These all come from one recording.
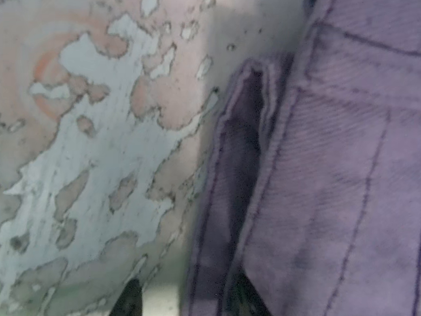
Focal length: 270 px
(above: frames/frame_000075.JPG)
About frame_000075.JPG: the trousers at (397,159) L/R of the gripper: Right
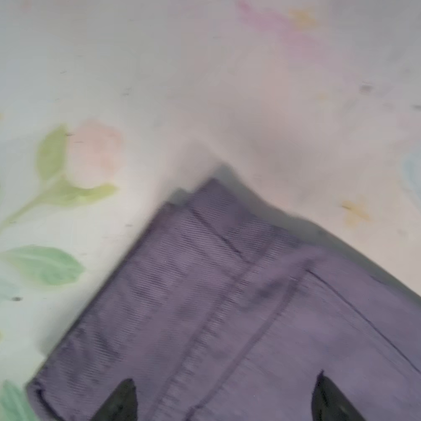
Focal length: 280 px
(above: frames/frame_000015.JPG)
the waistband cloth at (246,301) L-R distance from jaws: Right 1.6 cm
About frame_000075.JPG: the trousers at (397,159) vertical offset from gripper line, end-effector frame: Up 4.3 cm
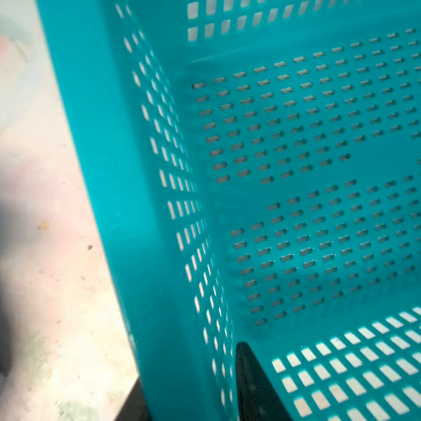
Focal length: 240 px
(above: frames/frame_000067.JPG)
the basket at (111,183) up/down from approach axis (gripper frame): Up 6.9 cm
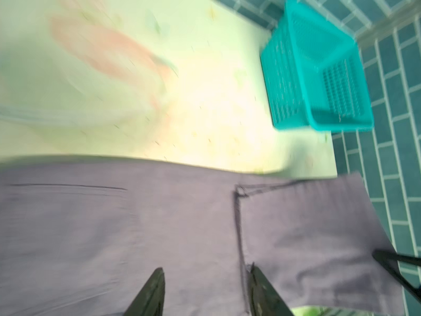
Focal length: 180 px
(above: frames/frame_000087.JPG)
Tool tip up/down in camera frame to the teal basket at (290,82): Up
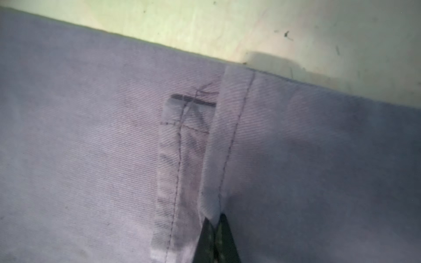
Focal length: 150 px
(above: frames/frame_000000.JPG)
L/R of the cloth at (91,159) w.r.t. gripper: Left
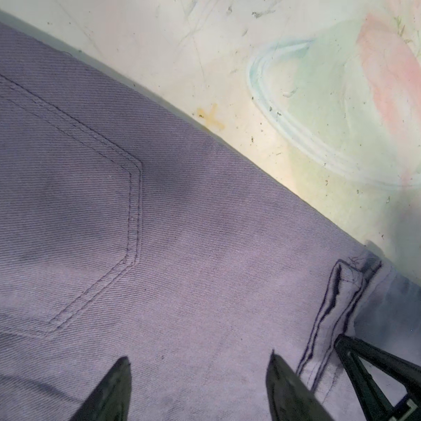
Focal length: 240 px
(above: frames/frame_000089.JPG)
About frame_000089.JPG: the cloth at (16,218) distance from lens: 14.1 cm
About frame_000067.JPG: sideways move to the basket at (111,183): Left 2.0 cm
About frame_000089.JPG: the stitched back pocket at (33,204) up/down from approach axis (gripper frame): Up 3.3 cm
